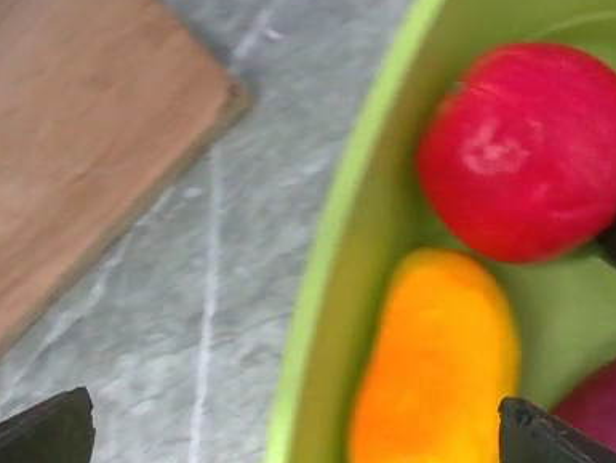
the red apple span across (millimetres) = 69
